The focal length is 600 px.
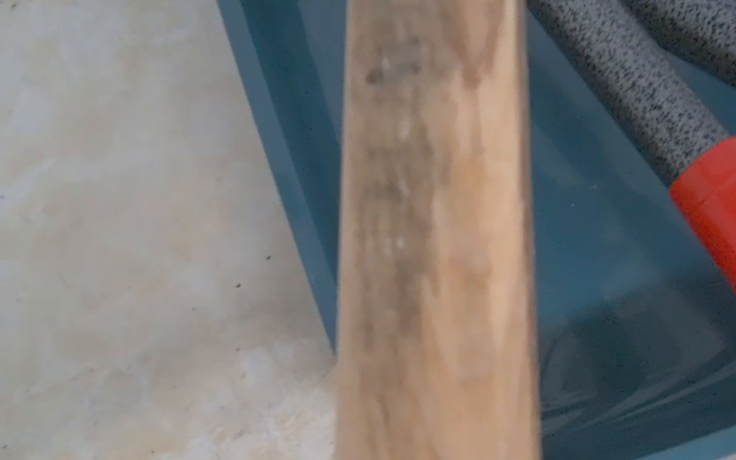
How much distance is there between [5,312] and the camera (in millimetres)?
261

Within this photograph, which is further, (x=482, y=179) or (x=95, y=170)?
(x=95, y=170)

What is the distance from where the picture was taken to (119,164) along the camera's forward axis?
0.281 m

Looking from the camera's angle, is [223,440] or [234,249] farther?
[234,249]

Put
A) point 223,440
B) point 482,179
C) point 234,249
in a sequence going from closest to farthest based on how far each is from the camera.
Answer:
point 482,179 → point 223,440 → point 234,249

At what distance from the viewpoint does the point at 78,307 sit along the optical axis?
26.0 centimetres

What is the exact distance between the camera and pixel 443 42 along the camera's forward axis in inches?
2.90

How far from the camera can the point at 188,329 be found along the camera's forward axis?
0.253 metres

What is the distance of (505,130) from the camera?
6.9cm

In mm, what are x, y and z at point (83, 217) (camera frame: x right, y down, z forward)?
(-121, -2, 274)

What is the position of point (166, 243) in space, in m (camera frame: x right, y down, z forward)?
(-0.085, 0.008, 0.267)

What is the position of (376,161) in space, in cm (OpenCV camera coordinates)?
(0.1, -0.6, 6.9)

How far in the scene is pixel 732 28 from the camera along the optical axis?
0.208 metres

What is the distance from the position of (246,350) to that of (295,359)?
0.83 inches

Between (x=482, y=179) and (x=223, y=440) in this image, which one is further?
(x=223, y=440)

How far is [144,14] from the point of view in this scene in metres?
0.306

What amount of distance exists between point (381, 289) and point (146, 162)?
240mm

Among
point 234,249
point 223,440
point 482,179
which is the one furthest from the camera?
point 234,249

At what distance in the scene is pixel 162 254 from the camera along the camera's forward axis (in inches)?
10.43

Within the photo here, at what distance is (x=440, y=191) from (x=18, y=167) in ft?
0.886

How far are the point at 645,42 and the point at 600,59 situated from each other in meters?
0.014

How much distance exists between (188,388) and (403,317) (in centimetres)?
20.6

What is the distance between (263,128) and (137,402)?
0.121 m
